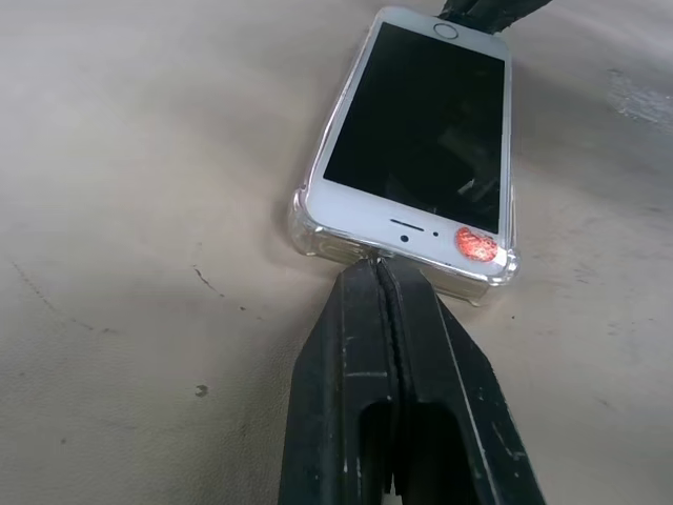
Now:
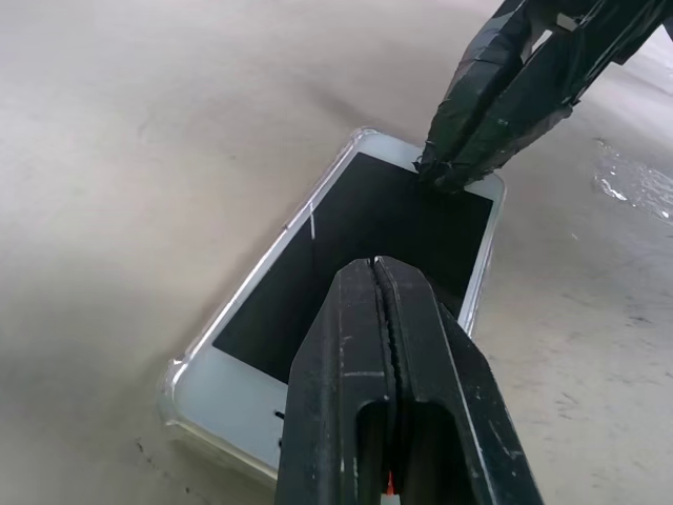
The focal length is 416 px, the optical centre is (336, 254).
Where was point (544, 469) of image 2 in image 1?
[564, 318]
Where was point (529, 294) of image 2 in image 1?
[546, 186]
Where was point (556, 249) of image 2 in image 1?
[571, 154]
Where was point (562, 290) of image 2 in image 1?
[577, 186]
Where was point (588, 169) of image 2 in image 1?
[602, 92]
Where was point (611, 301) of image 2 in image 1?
[626, 196]
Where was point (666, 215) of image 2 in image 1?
out of view
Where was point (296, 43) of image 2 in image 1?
out of view
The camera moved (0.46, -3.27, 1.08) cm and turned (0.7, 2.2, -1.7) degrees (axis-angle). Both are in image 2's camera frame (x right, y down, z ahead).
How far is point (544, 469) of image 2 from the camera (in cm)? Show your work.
Match in image 1: (564, 318)
Lens distortion: small
With the camera's turn undone = (564, 318) rotated by (-0.7, -2.2, 1.7) degrees = (542, 328)
Disparity in y = 328 - 469 = -141 px
Pixels from centre = 328 - 254 = 74 px
Depth = (focal length * move down - pixels from centre * move ahead) / disparity = (416 * (-3.27) - 74 * 1.08) / (-141) = (-1360.32 - 79.92) / (-141) = -1440.24 / (-141) = 10.2 cm
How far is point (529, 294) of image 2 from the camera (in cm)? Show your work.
Match in image 1: (546, 186)
Lens distortion: small
With the camera's turn undone = (546, 186) rotated by (-0.7, -2.2, 1.7) degrees = (528, 198)
Disparity in y = 198 - 294 = -96 px
Pixels from centre = 198 - 254 = -56 px
Depth = (focal length * move down - pixels from centre * move ahead) / disparity = (416 * (-3.27) - (-56) * 1.08) / (-96) = (-1360.32 - (-60.48)) / (-96) = -1299.84 / (-96) = 13.5 cm
